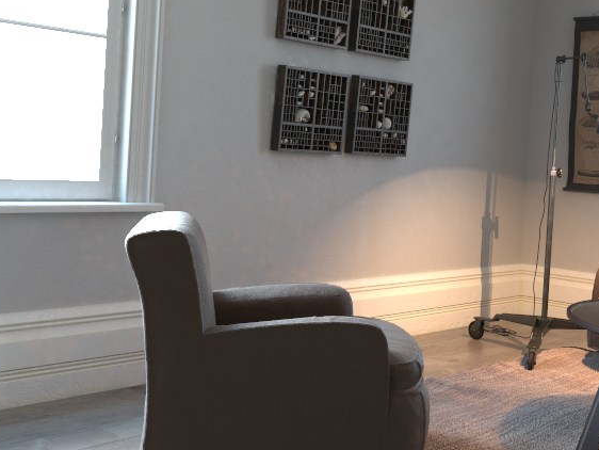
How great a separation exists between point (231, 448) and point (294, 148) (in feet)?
7.15

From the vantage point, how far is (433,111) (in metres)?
5.52

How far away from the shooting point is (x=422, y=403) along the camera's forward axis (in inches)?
112

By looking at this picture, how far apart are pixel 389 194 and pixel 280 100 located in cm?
106

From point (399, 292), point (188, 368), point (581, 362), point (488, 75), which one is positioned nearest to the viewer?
point (188, 368)

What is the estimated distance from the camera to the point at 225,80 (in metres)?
4.33

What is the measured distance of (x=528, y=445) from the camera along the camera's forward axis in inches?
136

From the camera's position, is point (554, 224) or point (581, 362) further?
point (554, 224)

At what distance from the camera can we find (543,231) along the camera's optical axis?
629 cm

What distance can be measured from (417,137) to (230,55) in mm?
1503

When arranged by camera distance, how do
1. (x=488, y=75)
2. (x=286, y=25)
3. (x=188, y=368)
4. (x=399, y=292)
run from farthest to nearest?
(x=488, y=75) > (x=399, y=292) > (x=286, y=25) > (x=188, y=368)

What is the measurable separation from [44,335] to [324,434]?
1.47 m

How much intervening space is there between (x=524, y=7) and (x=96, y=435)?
4165 mm

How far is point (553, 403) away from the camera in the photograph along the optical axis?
396 centimetres

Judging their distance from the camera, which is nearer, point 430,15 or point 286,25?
point 286,25

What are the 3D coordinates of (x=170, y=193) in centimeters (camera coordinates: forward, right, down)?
(417, -57, -14)

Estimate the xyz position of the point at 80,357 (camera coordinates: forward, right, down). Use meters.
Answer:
(3.87, -0.88, 0.53)

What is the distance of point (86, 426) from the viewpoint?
11.5 feet

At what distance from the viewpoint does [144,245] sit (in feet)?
8.77

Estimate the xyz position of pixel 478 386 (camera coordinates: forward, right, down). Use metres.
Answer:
(4.15, 0.78, 0.71)

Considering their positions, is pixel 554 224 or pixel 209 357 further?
pixel 554 224

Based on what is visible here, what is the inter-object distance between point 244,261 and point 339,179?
0.76 meters

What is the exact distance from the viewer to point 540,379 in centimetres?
445
